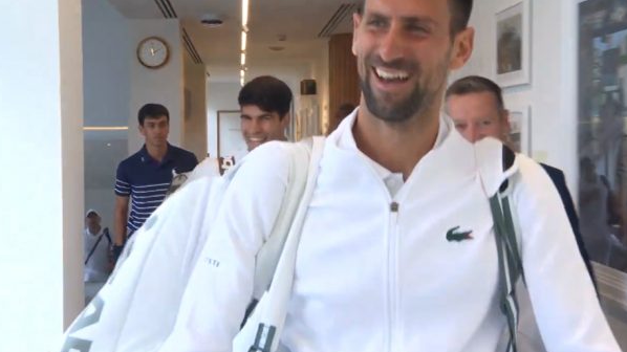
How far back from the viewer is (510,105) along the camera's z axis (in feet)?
9.20

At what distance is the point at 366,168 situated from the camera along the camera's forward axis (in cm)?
114

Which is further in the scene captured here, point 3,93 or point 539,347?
point 3,93

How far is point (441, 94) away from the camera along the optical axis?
46.6 inches

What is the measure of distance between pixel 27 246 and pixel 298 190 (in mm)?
1862

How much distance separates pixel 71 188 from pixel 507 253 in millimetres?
2087

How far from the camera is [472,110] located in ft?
7.50

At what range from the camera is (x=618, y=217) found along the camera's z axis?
6.57ft

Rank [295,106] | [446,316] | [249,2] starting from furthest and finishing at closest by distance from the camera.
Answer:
[295,106] → [249,2] → [446,316]

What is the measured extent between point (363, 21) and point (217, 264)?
0.48 m

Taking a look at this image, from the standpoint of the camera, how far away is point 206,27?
28.9 ft

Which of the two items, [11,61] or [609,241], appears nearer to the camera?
[609,241]

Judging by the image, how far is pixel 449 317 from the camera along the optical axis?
108cm

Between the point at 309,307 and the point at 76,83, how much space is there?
2062mm

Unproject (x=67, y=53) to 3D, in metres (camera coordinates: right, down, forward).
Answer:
(-0.97, -0.48, 2.70)

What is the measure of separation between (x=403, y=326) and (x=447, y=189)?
237 mm

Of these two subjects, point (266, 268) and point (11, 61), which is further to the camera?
point (11, 61)

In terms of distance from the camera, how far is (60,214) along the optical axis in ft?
8.68

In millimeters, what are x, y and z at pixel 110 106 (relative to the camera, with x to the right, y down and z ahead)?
(-2482, -853, 8382)

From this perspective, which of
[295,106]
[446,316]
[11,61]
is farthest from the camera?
[295,106]

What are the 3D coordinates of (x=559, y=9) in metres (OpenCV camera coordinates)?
(0.84, -0.57, 2.37)

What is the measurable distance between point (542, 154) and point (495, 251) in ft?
4.93

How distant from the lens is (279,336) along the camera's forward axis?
1.10 m
